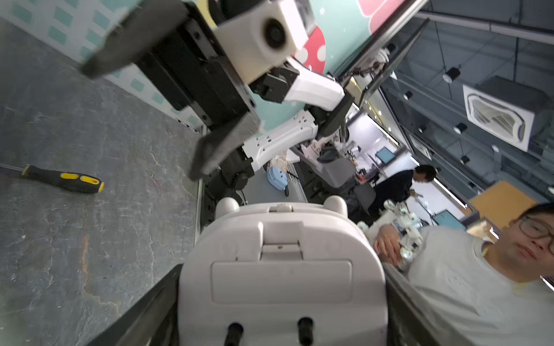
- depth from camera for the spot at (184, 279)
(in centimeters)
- about 8.4 centimeters
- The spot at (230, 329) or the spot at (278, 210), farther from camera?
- the spot at (278, 210)
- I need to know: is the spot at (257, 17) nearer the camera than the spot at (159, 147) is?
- yes
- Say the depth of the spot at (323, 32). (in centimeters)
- about 61.0 centimeters
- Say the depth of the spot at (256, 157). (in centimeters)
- about 49.0 centimeters
